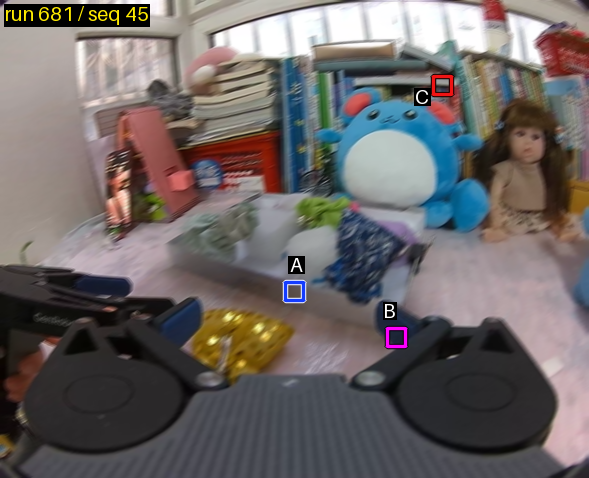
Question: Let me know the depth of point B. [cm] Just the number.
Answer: 10.6

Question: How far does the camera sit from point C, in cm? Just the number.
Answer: 39.5

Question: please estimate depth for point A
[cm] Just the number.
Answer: 24.8

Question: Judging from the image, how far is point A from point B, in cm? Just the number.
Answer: 14.8

